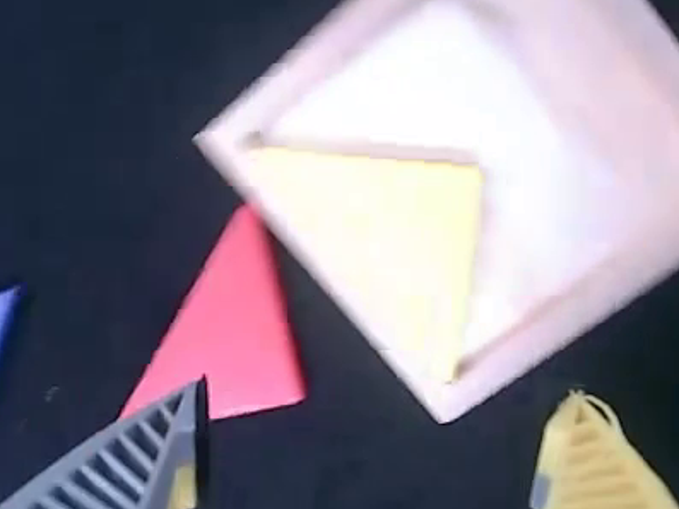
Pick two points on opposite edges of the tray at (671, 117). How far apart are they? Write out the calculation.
Physical size ~ 12.4 cm
Edge pixels: (313, 274), (659, 17)
Size in pixels = sqrt((659 - 313)**2 + (274 - 17)**2) = 431 px
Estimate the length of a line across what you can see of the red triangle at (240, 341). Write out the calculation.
Physical size ~ 4.7 cm
Edge pixels: (180, 308), (304, 378)
Size in pixels = sqrt((304 - 180)**2 + (378 - 308)**2) = 142 px
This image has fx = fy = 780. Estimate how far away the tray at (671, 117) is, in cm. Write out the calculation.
Distance = focal length * physical size / size in pixels = 780 * 12.4 / 431 = 22.4 cm
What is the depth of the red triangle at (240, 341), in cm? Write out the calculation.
Distance = focal length * physical size / size in pixels = 780 * 4.7 / 142 = 25.8 cm
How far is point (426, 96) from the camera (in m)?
0.237
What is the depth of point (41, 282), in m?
0.264
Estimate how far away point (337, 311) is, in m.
0.254
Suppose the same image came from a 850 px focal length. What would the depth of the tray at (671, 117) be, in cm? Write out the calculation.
Distance = focal length * physical size / size in pixels = 850 * 12.4 / 431 = 24.5 cm
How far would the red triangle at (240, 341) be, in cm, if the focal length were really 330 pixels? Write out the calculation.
Distance = focal length * physical size / size in pixels = 330 * 4.7 / 142 = 10.9 cm
